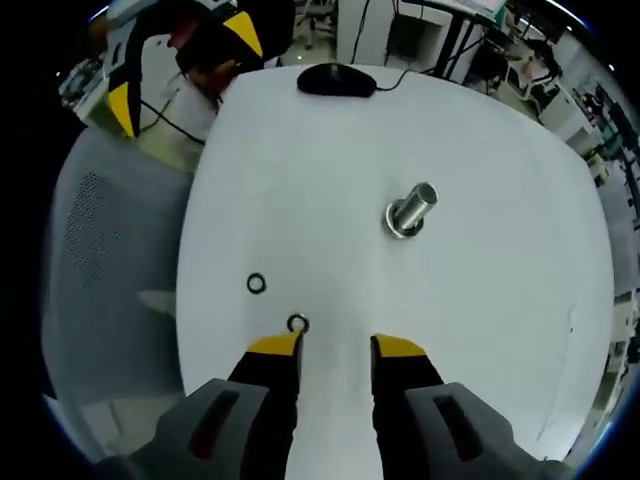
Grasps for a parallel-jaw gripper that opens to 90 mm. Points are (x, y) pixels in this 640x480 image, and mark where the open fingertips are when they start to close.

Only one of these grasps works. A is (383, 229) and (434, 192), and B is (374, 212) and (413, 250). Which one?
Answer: A

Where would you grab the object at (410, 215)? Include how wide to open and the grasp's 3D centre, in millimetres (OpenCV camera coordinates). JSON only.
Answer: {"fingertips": [[392, 194], [429, 229]], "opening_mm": 41, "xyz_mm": [67, -26, 158]}

